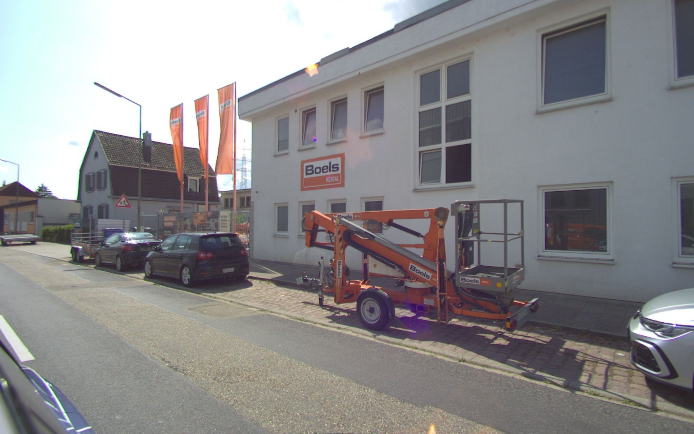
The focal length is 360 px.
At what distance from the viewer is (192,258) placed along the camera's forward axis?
9205mm

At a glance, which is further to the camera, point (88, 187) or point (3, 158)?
point (3, 158)

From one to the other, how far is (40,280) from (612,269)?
42.1ft

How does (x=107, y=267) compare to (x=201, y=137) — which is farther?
(x=201, y=137)

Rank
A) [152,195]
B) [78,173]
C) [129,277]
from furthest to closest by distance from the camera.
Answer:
[78,173], [152,195], [129,277]

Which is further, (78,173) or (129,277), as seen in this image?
(78,173)

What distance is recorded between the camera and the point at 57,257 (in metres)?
16.7

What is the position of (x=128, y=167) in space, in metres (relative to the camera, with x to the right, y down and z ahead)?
(-19.54, -4.28, 33.03)

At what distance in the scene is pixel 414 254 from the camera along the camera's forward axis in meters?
5.77

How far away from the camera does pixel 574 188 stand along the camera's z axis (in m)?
6.83

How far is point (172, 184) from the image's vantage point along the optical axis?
118 feet

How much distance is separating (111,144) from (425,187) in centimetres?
3488

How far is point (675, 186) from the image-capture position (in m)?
5.85

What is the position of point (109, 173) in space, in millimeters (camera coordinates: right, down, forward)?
(-20424, -3620, 31718)

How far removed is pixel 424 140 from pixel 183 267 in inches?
274

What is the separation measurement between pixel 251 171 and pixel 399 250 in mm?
9567

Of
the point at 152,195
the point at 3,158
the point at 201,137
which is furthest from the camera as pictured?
the point at 3,158

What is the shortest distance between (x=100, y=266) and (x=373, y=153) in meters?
11.1

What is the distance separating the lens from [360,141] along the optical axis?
10.3 meters

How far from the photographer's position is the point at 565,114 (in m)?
6.85

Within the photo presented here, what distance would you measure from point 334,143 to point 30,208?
1701 inches

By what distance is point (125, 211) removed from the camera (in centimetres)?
3230

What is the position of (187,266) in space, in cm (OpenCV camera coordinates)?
(-401, 127, 936)
